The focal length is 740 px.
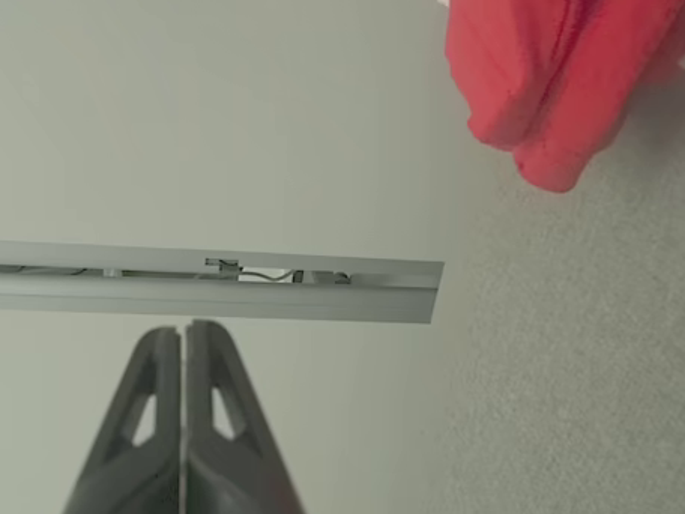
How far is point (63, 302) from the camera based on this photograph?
61.1 centimetres

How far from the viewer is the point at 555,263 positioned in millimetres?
329

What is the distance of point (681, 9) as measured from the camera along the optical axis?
0.209 m

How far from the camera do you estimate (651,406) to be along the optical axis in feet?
0.857

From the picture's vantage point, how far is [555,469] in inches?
12.62

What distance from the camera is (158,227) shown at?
1.964 feet

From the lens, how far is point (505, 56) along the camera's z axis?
231 mm
